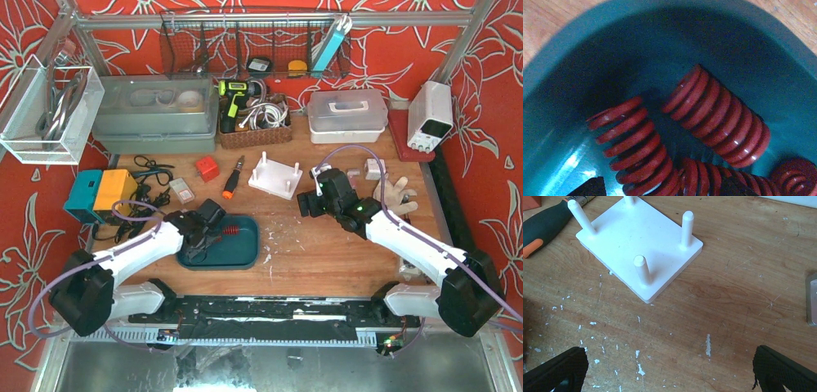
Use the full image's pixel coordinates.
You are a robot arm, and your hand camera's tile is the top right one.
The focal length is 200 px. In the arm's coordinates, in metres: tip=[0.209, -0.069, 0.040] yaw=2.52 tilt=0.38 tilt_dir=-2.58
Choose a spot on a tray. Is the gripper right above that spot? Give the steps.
Tray: pixel (541, 79)
Where the gripper would land: (662, 186)
Gap right in the image ≈ -0.036 m
Gap up in the image ≈ 0.047 m
Image right, in the arm's axes = (cos(yaw), sin(yaw)) = (cos(2.52), sin(2.52)) = (-0.813, 0.582)
Image up, in the arm's axes = (-sin(yaw), cos(yaw)) = (-0.582, -0.813)
Move = gap right × image right + gap up × image up = -0.036 × (-0.813, 0.582) + 0.047 × (-0.582, -0.813) = (0.002, -0.059) m
Target = tip + move = (0.209, -0.069) + (0.002, -0.059) = (0.211, -0.128) m
Length of the move = √(0.002² + (-0.059)²) = 0.059 m
Lined up (within 0.02 m)? 0.059 ≥ 0.02, so no
